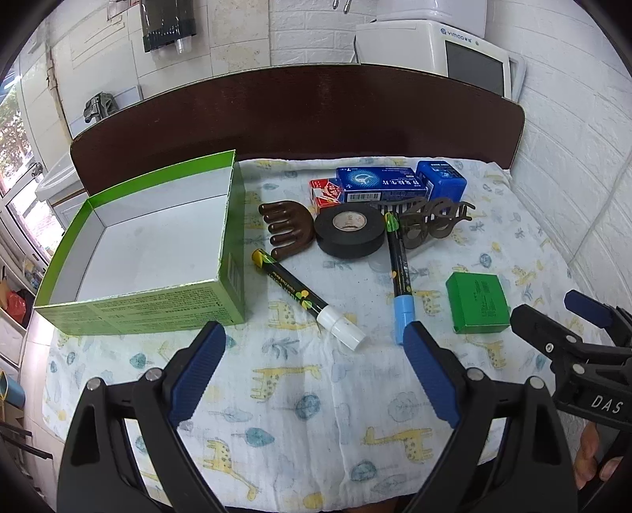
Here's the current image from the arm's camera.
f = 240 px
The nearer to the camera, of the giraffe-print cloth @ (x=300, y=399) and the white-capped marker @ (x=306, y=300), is the giraffe-print cloth.
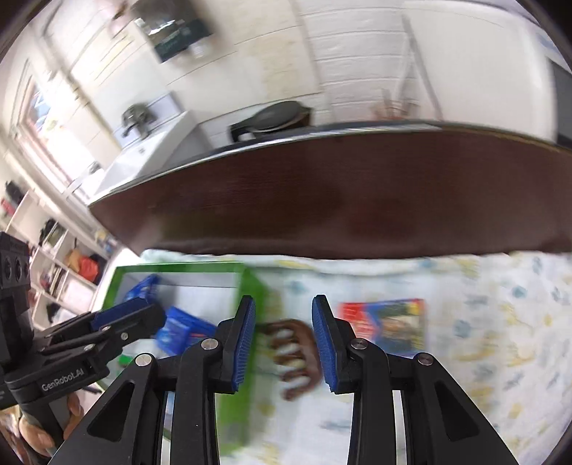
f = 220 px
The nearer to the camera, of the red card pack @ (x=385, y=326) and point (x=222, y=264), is the red card pack @ (x=385, y=326).
